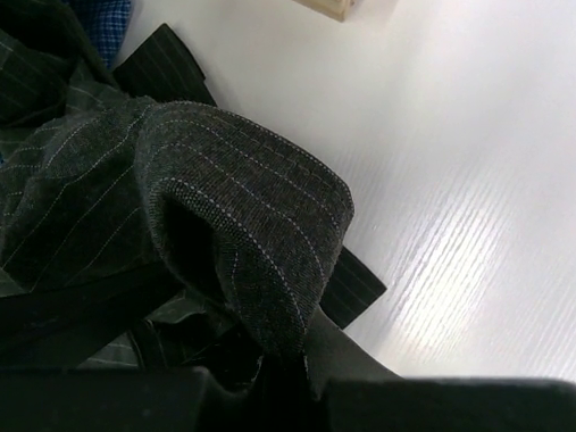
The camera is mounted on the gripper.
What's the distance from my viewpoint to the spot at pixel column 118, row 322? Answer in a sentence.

The distance from the camera to the spot at pixel column 118, row 322 comes out to 13.5cm.

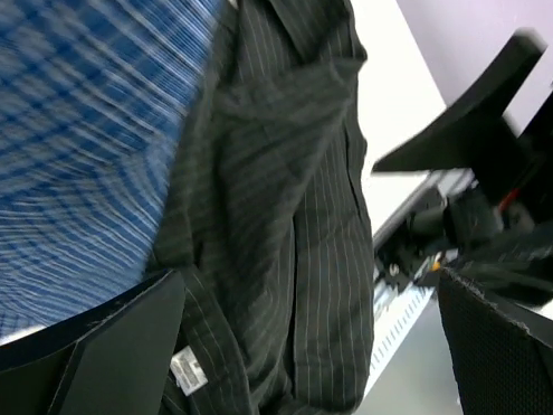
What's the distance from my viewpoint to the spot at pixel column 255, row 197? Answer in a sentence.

The distance from the camera to the spot at pixel column 255, row 197 comes out to 40.0cm.

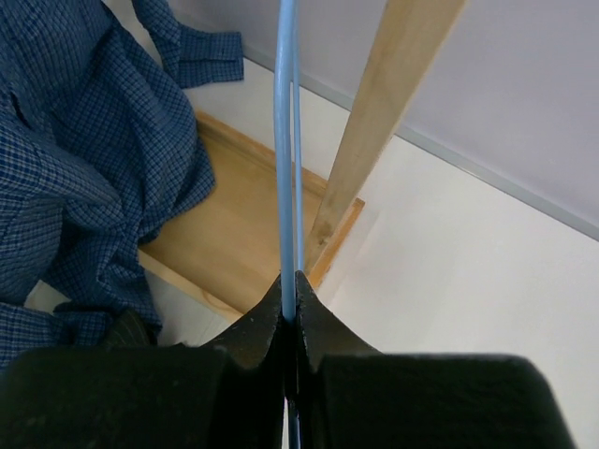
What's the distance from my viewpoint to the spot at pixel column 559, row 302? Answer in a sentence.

The distance from the camera to the spot at pixel column 559, row 302 comes out to 55.7cm.

